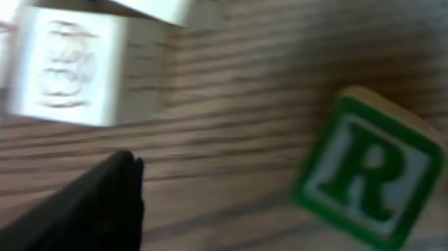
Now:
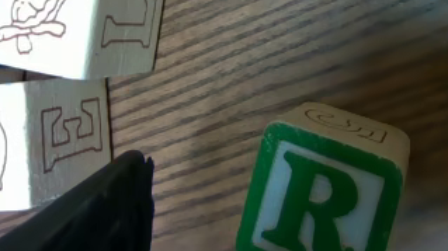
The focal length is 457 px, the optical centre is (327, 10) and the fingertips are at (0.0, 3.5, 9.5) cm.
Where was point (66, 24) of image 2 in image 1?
out of view
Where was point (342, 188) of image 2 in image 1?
[392, 159]
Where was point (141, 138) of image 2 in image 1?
[195, 87]
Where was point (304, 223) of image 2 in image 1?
[353, 182]
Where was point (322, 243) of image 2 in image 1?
[367, 200]
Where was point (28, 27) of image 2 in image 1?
out of view
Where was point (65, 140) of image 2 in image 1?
[138, 75]
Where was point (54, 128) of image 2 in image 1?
[133, 62]
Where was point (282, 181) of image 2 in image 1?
[343, 144]
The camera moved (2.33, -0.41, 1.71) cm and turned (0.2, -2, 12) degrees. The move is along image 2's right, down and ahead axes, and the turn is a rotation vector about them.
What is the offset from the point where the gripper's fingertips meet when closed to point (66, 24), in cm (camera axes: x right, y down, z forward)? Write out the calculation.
Match in image 1: out of view, so can't triangulate
Depth ≈ 10.7 cm
Right of the camera = (x - centre x) · depth / focal length = (66 - 327) · 10.7 / 457 = -6.1 cm
Down from the camera = (y - centre y) · depth / focal length = (24 - 10) · 10.7 / 457 = 0.3 cm
From the fingertips = (right, down, depth) - fingertips = (-6.1, 0.3, 10.7) - (0.0, 3.5, 9.5) = (-6.1, -3.2, 1.2) cm
Between the fingers? no
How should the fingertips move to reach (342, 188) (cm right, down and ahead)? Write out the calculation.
Match in image 1: (392, 159)
Lens distortion: small
With the camera's turn undone = (392, 159) rotated by (-0.2, 2, -12) degrees = (438, 143)
Disparity in x = 438 - 342 = 96 px
Pixels from centre = 438 - 327 = 111 px
Depth = (focal length · move right - pixels from centre · move ahead) / disparity = (457 · 2.33 - 111 · 1.71) / 96 = (1064.81 - 189.81) / 96 = 875 / 96 = 9.1 cm
Right of the camera = (x - centre x) · depth / focal length = (342 - 327) · 9.1 / 457 = 0.3 cm
Down from the camera = (y - centre y) · depth / focal length = (188 - 10) · 9.1 / 457 = 3.5 cm
From the fingertips = (right, down, depth) - fingertips = (0.3, 3.5, 9.1) - (0.0, 3.5, 9.5) = (0.3, 0.0, -0.4) cm
Between the fingers? yes
